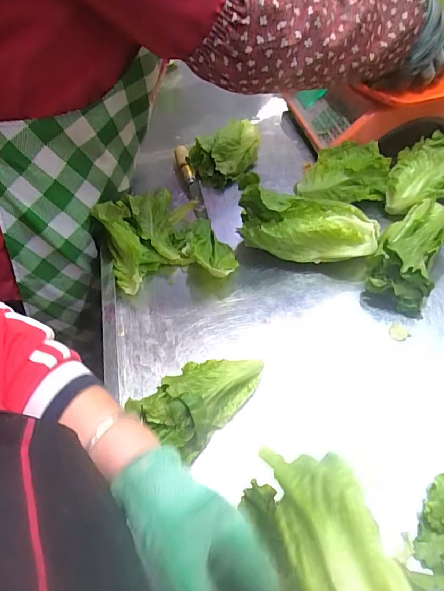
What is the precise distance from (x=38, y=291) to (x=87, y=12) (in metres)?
0.397

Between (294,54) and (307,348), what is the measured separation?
1.130 feet

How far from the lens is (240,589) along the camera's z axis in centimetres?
25.7

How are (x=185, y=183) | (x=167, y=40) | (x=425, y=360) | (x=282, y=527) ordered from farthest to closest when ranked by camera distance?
1. (x=185, y=183)
2. (x=425, y=360)
3. (x=167, y=40)
4. (x=282, y=527)

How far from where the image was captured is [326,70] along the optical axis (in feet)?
1.524

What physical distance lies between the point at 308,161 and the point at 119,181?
0.353 metres

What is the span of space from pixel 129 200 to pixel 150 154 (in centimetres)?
27.3

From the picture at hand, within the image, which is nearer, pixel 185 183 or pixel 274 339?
pixel 274 339

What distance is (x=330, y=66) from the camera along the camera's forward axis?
1.510 ft

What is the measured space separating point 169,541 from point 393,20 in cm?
56.8

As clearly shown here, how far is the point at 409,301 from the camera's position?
21.44 inches

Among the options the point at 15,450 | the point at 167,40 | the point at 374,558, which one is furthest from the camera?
the point at 167,40

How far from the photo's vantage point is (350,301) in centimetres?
57.4

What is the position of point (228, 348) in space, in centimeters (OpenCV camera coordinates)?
(0.8, 6.9, 54.7)

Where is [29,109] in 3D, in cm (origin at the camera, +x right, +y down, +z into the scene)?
(-22.5, -21.8, 49.2)

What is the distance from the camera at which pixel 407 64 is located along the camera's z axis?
1.972 feet

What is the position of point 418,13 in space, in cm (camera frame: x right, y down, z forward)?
(22.5, -32.4, 48.4)

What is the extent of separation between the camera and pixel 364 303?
571mm

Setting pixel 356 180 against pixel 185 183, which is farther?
pixel 185 183

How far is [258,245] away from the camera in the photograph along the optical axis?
598 millimetres

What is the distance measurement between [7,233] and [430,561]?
2.016ft

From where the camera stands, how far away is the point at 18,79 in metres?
0.459

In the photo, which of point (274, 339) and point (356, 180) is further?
point (356, 180)
